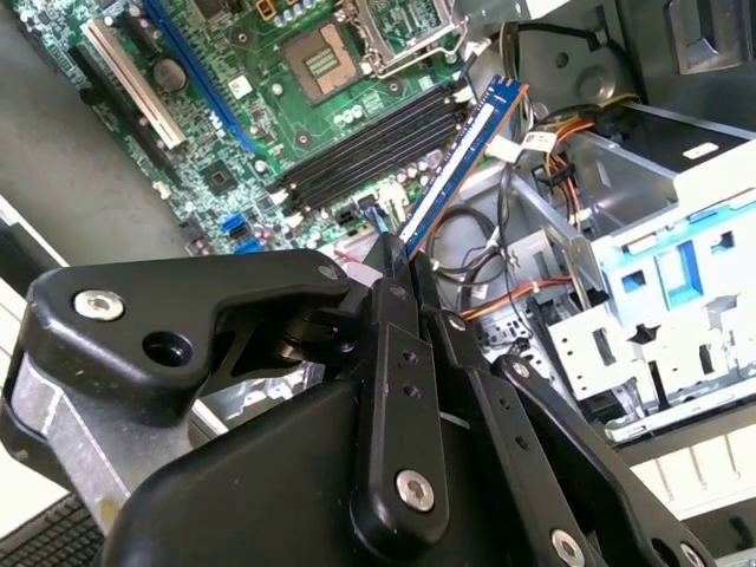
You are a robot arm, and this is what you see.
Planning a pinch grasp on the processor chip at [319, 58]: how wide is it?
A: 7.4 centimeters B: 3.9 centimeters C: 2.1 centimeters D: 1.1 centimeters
B: 3.9 centimeters
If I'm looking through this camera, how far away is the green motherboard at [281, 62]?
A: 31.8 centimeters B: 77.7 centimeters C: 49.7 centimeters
A: 31.8 centimeters
